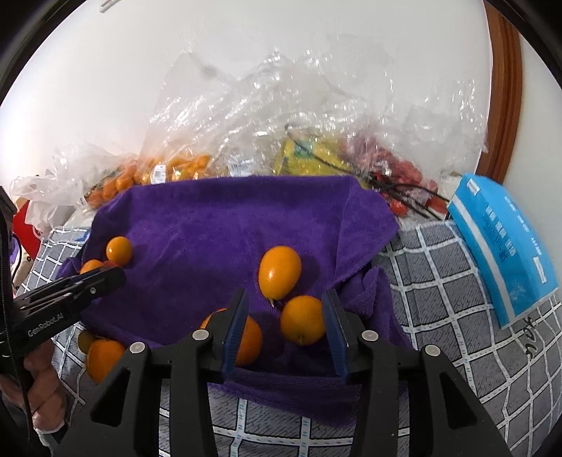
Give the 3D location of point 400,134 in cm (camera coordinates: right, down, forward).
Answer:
(16.7, -15.2, 25.5)

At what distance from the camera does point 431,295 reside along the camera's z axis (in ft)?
0.502

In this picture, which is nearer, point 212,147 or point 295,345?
point 295,345

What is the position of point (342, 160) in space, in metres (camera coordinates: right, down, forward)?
(0.070, -0.096, 0.244)

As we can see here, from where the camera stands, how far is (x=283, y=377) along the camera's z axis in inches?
3.82

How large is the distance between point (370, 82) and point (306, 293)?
215mm

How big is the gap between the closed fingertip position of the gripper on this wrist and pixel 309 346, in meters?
0.039

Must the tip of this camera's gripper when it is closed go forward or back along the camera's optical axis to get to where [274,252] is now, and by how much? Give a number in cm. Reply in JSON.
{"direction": "forward", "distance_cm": 3.5}

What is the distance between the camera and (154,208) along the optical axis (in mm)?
265

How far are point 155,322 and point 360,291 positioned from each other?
167 mm

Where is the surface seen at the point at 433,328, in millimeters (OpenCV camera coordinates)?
(118, 71, 132)

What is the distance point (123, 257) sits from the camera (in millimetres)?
192

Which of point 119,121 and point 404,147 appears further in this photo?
point 119,121

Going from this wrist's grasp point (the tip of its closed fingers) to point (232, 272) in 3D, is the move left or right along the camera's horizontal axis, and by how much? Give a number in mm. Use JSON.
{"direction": "left", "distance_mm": 48}

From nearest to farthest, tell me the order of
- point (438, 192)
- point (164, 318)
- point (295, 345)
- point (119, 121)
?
1. point (295, 345)
2. point (164, 318)
3. point (438, 192)
4. point (119, 121)

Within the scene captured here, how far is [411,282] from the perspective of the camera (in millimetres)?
166

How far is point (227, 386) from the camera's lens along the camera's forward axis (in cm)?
10.4

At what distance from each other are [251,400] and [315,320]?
0.069 meters

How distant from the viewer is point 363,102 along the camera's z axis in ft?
0.587

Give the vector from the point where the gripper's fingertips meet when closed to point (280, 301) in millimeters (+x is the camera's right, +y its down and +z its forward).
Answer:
(-5, 12, 33)

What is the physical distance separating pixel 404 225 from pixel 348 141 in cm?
11.4

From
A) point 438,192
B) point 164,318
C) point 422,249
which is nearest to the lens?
point 164,318

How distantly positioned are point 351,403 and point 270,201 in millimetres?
211

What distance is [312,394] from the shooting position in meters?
0.091

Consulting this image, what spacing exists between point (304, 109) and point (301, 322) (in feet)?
0.778

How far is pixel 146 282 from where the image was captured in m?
0.184

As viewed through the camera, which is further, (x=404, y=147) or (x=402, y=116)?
(x=402, y=116)
